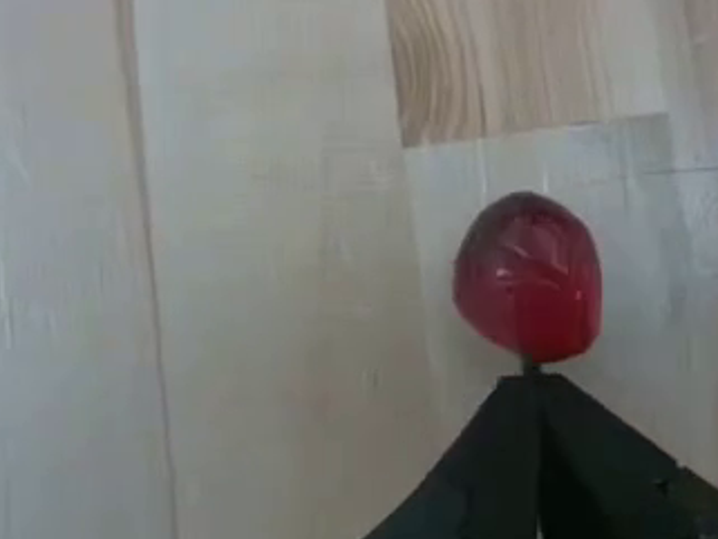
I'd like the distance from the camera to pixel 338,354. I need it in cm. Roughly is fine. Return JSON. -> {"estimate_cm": 12}
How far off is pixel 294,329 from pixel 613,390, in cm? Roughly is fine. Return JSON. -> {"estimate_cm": 5}
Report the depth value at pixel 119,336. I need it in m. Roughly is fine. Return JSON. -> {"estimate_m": 0.12}
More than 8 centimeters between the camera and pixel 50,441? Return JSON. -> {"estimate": true}
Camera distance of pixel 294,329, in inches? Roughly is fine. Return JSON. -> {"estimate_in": 5}
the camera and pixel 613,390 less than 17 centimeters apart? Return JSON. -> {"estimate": true}
